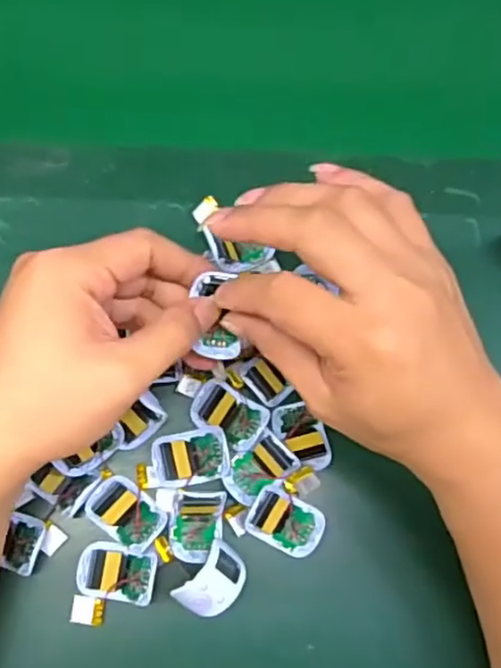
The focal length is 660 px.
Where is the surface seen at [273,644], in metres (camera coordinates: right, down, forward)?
(0.013, 0.178, 0.357)

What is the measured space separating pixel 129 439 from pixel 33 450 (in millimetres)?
95

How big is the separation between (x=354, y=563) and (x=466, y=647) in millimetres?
78

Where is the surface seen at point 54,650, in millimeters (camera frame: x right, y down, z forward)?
(-111, 179, 348)

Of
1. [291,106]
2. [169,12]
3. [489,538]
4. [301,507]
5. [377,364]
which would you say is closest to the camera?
[377,364]

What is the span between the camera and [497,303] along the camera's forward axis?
430 millimetres

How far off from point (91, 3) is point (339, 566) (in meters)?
0.582

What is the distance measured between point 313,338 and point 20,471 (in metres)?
0.138

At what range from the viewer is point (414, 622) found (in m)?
0.364

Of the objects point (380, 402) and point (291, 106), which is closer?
point (380, 402)

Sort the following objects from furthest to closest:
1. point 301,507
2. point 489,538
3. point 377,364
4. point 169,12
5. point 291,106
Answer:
point 291,106 → point 169,12 → point 301,507 → point 489,538 → point 377,364

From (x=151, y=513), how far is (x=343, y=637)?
129mm

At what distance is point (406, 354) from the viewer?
27.3cm

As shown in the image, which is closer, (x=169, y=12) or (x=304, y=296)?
(x=304, y=296)

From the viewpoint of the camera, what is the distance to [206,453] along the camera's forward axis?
0.373 m

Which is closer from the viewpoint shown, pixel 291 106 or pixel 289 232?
pixel 289 232

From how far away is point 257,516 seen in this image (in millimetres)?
357

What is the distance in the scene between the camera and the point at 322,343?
0.276 m

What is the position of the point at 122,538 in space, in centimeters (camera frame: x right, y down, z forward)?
(-7.1, 11.5, 35.3)

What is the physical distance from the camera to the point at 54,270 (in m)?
0.280

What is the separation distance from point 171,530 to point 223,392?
0.083 metres

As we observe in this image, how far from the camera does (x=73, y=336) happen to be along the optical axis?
0.909 feet

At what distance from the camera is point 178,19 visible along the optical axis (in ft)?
2.446
